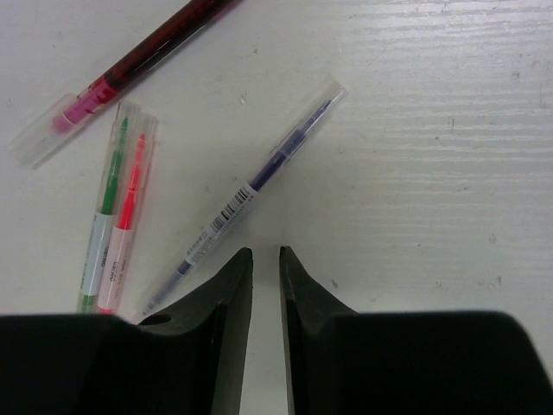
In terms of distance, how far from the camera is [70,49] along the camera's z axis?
14.7 centimetres

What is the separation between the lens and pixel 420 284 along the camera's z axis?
14.8 cm

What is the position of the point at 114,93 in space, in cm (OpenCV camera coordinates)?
(-7.0, -4.9, 14.4)

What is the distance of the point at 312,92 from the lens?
0.134 m

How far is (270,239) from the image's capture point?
155 mm

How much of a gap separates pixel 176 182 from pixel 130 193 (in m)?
0.023

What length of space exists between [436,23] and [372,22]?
22mm

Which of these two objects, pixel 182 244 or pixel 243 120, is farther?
pixel 182 244

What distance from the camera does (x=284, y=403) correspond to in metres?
0.181

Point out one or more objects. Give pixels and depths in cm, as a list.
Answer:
- dark red pen [130, 70]: 13.8 cm
- purple pen [251, 194]: 15.0 cm

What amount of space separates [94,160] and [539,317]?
210 mm

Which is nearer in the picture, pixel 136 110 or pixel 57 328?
pixel 57 328

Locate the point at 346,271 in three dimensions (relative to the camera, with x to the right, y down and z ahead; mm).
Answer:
(31, 27, 153)

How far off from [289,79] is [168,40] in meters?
0.050

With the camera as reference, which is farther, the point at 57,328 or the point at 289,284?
the point at 289,284

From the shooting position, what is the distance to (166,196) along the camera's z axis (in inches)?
6.26

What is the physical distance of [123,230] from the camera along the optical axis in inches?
6.40

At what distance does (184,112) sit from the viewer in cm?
14.6
